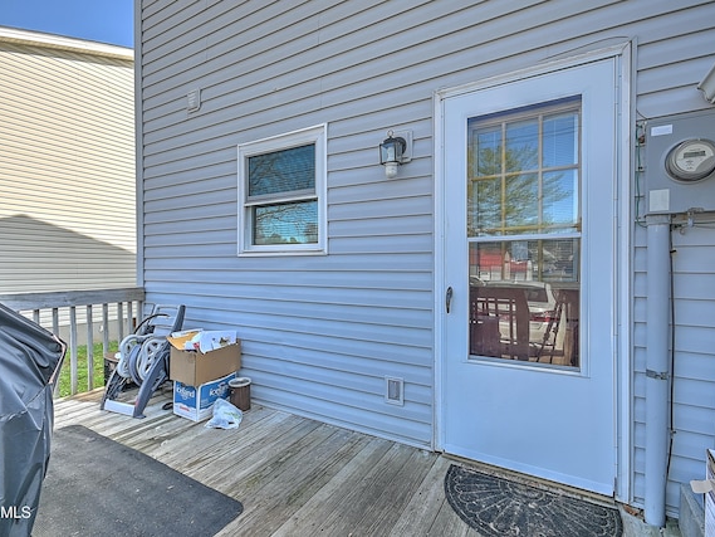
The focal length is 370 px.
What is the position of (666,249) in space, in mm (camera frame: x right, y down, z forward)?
(1442, -88, 1695)

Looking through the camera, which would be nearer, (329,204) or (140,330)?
(329,204)

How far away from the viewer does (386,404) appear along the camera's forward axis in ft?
8.53

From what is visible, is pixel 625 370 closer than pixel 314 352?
Yes

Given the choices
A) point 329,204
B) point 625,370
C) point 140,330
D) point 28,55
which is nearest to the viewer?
point 625,370

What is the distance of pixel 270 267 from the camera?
3.19 m

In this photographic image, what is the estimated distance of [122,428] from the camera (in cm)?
280

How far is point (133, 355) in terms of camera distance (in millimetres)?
3223

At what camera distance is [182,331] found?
3.46 m

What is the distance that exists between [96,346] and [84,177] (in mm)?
3173

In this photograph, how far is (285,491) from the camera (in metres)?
2.03

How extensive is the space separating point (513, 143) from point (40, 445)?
8.38ft

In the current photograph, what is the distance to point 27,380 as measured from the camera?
4.50ft

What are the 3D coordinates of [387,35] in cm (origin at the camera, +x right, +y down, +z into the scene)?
(21, -159, 253)

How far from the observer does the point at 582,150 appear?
6.31 feet

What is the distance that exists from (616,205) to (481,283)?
0.79 meters

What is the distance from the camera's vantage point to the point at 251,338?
10.9 ft

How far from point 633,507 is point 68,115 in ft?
30.7

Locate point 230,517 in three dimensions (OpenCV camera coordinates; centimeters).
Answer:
(-61, 121, 182)

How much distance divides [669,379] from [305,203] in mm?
2555

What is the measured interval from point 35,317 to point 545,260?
153 inches

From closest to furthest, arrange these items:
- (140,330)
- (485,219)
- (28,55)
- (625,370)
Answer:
(625,370) → (485,219) → (140,330) → (28,55)

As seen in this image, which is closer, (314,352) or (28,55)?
(314,352)
